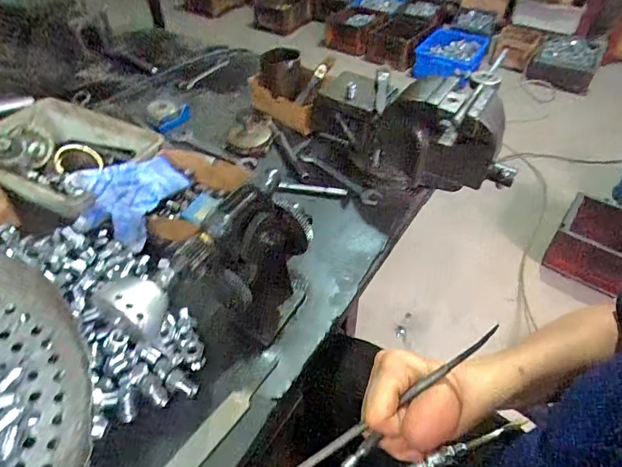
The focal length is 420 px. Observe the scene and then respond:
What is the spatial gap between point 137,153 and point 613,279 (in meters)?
1.374

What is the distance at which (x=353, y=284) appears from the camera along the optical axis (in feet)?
1.767

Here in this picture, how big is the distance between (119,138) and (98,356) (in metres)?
0.371

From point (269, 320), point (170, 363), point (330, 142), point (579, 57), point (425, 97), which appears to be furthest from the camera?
point (579, 57)

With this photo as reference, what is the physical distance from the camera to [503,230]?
71.18 inches

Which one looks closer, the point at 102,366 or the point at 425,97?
the point at 102,366

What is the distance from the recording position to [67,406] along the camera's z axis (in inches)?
14.94

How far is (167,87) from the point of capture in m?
0.939

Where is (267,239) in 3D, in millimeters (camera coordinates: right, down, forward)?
(-42, 6, 415)

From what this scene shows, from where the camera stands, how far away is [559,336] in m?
0.359

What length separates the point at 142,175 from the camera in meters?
0.605

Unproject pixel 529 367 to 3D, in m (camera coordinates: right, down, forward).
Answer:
(0.175, 0.108, 0.322)

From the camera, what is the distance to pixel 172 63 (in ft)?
3.512

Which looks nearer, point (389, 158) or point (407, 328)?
point (389, 158)

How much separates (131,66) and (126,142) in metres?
0.354

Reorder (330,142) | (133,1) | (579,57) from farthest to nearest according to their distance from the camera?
(579,57) > (133,1) > (330,142)

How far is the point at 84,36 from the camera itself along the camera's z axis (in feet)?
2.936

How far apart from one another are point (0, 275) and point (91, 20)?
25.32 inches

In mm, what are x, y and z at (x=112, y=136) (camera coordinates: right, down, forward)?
(-313, -154, 682)

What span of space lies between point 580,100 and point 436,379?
2598 mm

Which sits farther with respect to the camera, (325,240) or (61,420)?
(325,240)

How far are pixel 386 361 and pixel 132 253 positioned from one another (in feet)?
1.289

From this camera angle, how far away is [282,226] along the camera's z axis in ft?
1.397
